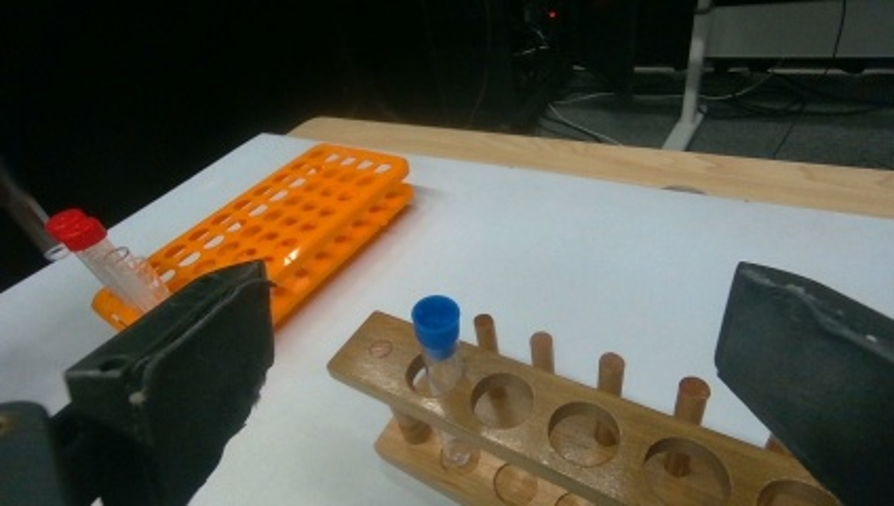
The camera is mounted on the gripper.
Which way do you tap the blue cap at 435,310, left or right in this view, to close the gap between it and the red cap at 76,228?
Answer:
left
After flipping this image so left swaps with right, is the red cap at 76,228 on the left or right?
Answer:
right
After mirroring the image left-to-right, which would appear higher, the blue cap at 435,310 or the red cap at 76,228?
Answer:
the red cap
